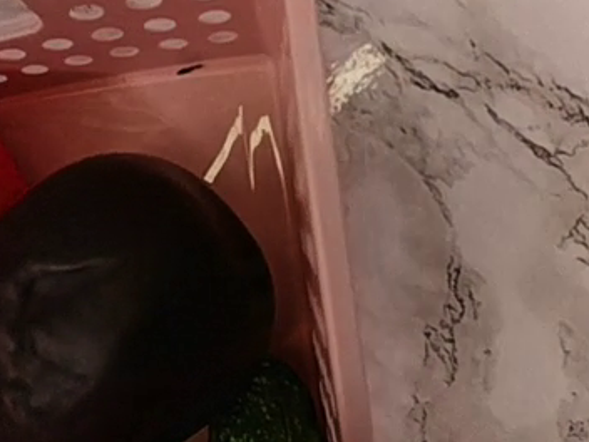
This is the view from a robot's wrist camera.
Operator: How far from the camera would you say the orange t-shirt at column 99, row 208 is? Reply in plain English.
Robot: No orange t-shirt in view, so I can't say.
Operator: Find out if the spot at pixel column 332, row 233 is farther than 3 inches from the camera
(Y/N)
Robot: Y
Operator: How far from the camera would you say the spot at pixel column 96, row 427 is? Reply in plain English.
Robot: The camera is 4.4 inches from the spot at pixel column 96, row 427.
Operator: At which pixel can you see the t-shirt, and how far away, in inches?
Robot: I don't see the t-shirt anywhere in the frame.
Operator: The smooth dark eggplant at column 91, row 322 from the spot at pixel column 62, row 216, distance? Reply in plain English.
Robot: Straight line: 0.9 inches.
